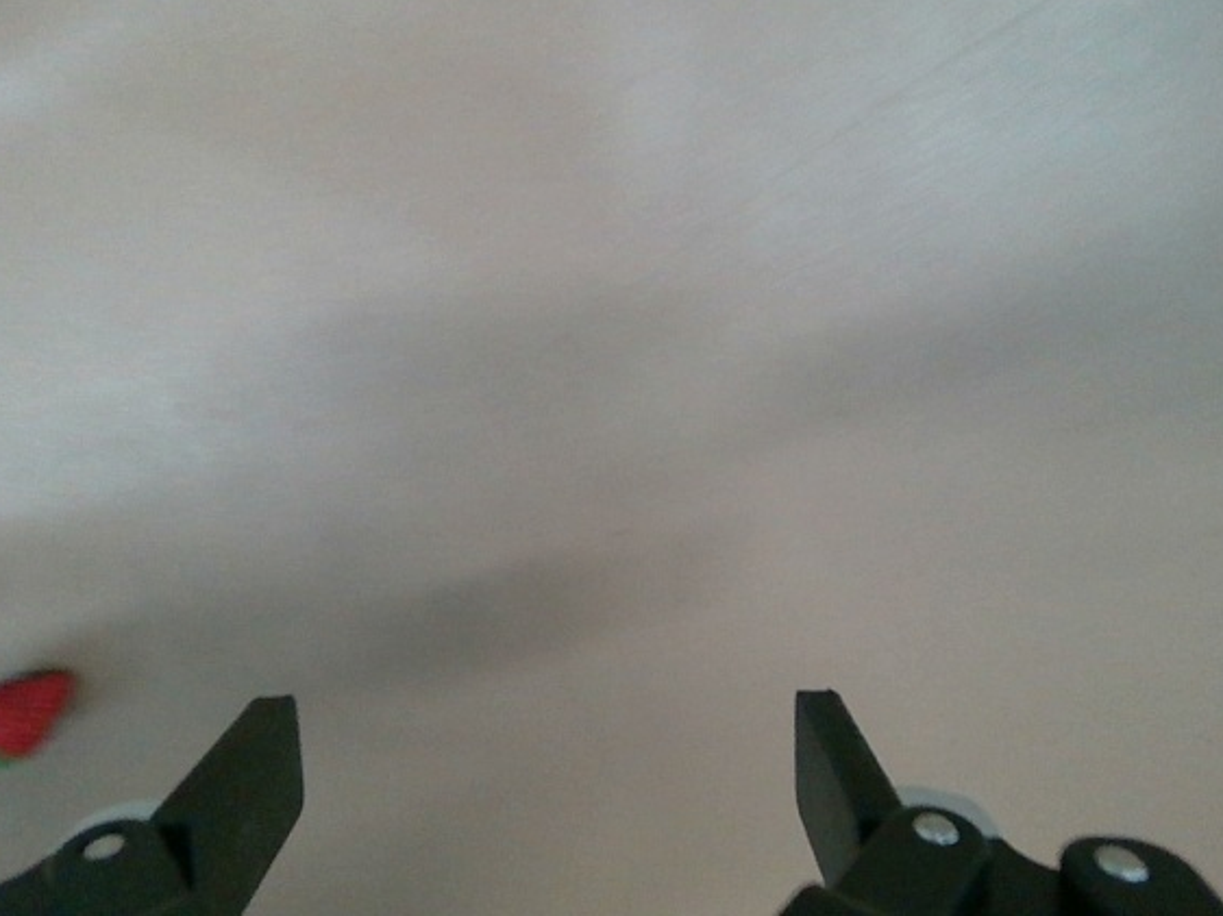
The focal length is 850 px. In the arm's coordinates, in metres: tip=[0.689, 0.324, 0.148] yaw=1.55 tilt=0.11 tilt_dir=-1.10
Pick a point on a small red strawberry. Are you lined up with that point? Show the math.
Small red strawberry: pixel (11, 719)
Going straight down, the gripper lands at: (610, 489)
Offset right in the picture ≈ -0.248 m
Offset up in the picture ≈ -0.098 m
Picture right, in the arm's axes = (cos(yaw), sin(yaw)) = (cos(1.55), sin(1.55)) = (0.021, 1.000)
Picture up, in the arm's axes = (-sin(yaw), cos(yaw)) = (-1.000, 0.021)
Move = offset right * picture right + offset up * picture up = -0.248 * (0.021, 1.000) + (-0.098) * (-1.000, 0.021) = (0.093, -0.250) m
Target = tip + move = (0.689, 0.324) + (0.093, -0.250) = (0.782, 0.074) m
Length of the move = sqrt(0.093^2 + (-0.250)^2) = 0.267 m
Lined up (within 0.02 m)? 0.267 >= 0.02, so no
